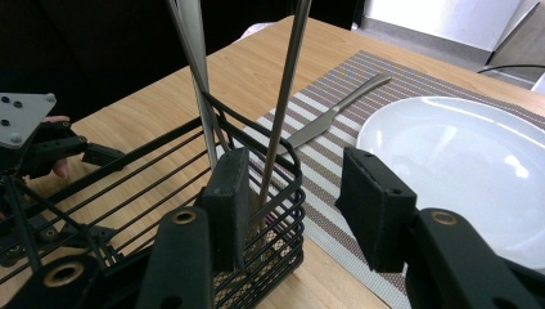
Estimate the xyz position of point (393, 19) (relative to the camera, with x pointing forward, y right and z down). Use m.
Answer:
(1.678, 0.737, -0.810)

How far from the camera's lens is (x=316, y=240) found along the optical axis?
0.797 feet

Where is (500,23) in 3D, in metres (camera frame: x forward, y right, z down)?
(1.315, 1.083, -0.617)

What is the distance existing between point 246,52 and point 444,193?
36.3 cm

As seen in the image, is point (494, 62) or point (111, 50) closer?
point (111, 50)

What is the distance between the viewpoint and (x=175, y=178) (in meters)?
0.300

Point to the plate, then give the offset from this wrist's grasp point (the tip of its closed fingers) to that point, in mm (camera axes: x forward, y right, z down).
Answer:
(463, 155), offset (173, 188, -5)

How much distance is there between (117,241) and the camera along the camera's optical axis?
0.848 feet

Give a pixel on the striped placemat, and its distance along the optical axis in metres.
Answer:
(359, 83), 0.390 metres

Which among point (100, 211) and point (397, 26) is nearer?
point (100, 211)

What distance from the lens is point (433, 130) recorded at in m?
0.311

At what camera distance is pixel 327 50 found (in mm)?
457

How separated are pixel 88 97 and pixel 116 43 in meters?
0.231

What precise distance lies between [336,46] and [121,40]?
3.000 feet

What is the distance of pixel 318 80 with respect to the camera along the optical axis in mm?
403

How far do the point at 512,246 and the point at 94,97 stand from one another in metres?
1.252

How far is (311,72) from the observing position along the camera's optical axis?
1.371ft

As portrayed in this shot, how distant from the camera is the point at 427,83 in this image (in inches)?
14.93

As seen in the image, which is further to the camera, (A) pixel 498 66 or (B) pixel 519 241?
(A) pixel 498 66

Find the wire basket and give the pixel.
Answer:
(176, 184)
